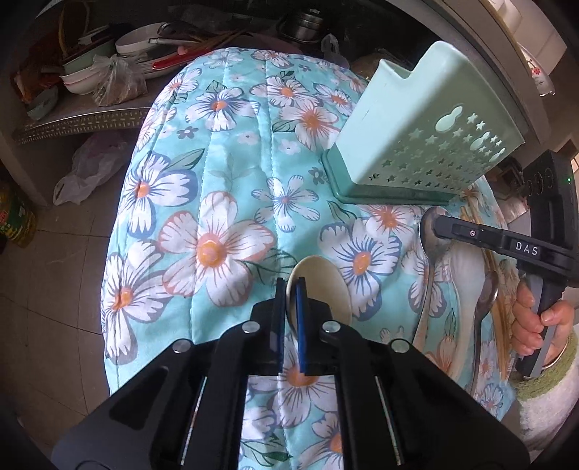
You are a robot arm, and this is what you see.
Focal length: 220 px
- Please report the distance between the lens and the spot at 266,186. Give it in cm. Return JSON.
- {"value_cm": 14.9}
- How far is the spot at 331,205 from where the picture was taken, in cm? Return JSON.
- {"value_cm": 16.0}
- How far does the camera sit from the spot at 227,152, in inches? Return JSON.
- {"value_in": 5.9}
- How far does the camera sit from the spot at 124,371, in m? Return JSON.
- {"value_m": 0.080}
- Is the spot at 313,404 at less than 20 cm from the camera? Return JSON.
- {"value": true}
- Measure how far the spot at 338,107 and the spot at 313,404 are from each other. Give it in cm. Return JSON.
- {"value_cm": 27.7}
